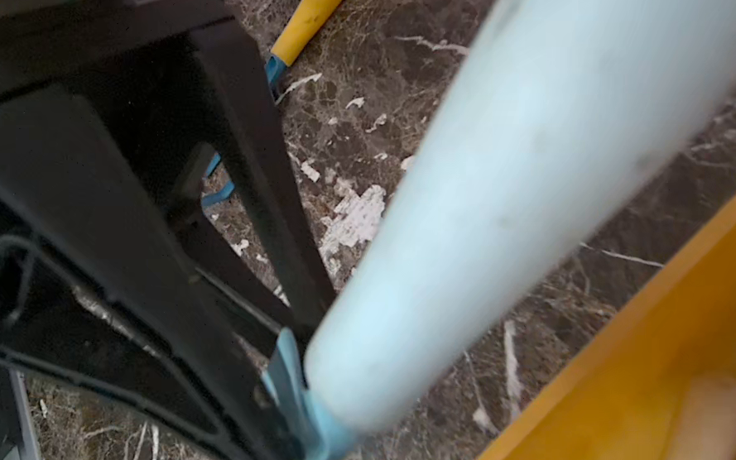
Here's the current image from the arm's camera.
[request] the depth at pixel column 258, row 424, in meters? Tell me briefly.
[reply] The depth of pixel column 258, row 424 is 0.102 m.
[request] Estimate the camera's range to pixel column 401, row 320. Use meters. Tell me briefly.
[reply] Pixel column 401, row 320 is at a depth of 0.072 m.
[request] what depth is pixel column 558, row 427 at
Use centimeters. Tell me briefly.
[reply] Pixel column 558, row 427 is at a depth of 19.6 cm.
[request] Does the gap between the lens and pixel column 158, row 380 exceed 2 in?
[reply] yes
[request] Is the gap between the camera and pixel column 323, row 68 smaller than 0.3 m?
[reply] no
